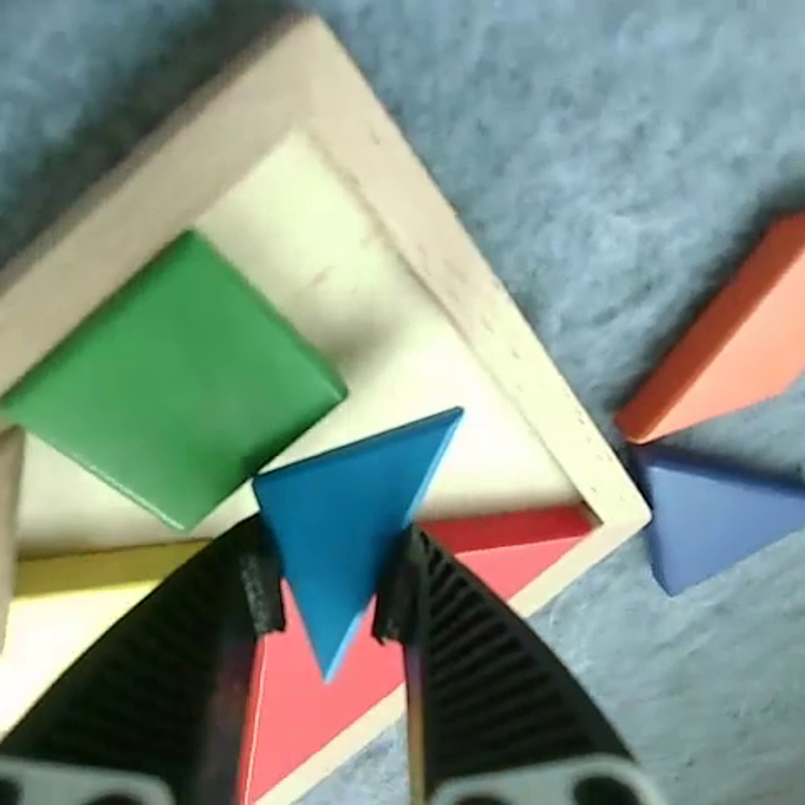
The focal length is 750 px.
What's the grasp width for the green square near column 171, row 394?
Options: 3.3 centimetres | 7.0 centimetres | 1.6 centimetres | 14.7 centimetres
3.3 centimetres
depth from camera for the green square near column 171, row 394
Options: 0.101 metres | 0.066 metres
0.101 metres
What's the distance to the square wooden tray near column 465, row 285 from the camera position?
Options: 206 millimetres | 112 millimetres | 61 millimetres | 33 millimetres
112 millimetres
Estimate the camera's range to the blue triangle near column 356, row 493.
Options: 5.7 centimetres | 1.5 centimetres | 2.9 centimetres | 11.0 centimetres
11.0 centimetres
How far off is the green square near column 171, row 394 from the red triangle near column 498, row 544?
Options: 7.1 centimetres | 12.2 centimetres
7.1 centimetres
